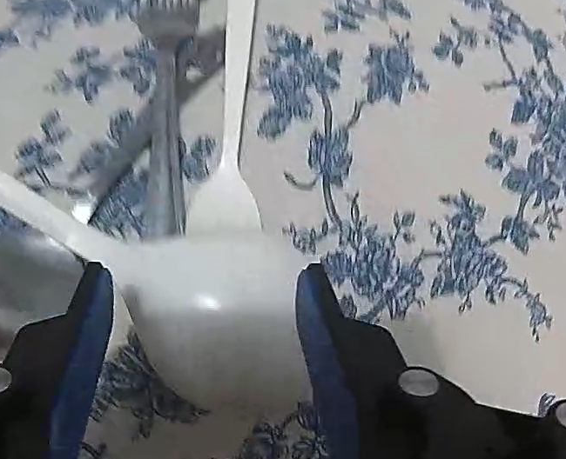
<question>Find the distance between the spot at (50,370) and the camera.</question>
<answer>approximately 8.1 centimetres</answer>
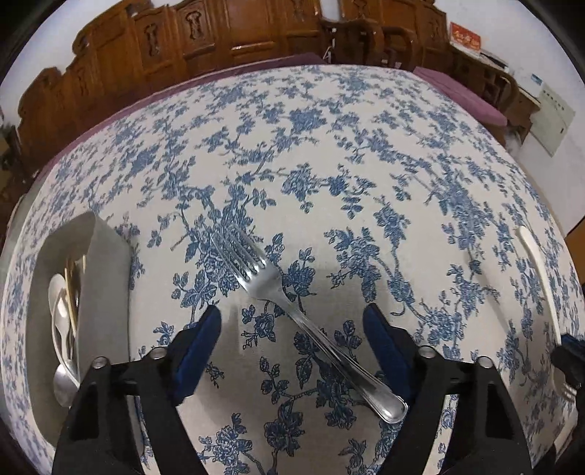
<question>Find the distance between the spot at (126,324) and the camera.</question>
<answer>approximately 13.9 centimetres</answer>
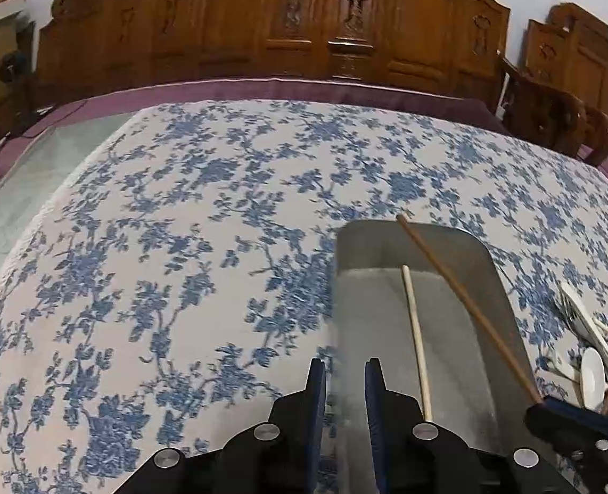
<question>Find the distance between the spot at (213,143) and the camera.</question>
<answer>approximately 44.8 centimetres</answer>
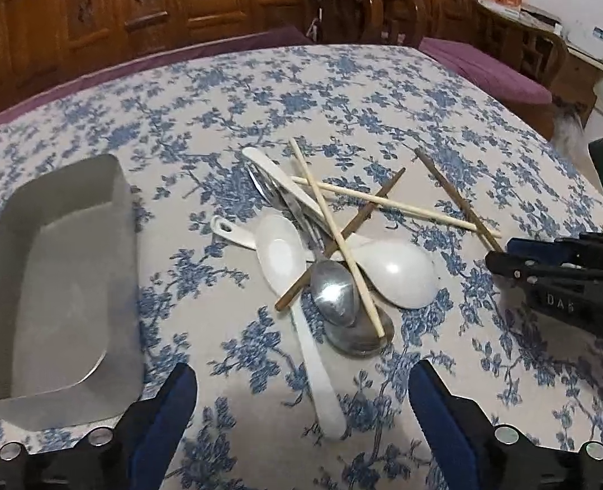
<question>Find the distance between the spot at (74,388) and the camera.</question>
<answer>approximately 13.0 centimetres</answer>
